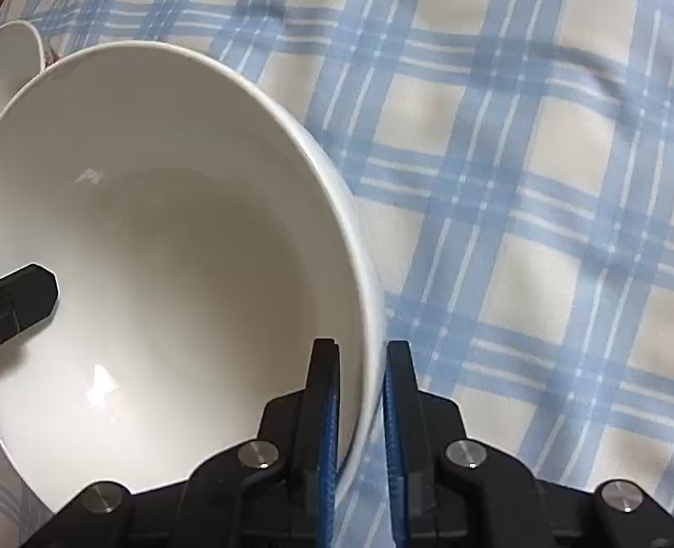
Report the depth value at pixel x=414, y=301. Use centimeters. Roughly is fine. about 17 cm
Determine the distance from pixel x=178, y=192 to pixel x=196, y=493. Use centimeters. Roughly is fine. about 10 cm
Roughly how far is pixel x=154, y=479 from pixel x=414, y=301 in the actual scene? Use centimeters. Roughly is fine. about 11 cm
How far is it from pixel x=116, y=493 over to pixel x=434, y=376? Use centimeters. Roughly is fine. about 11 cm
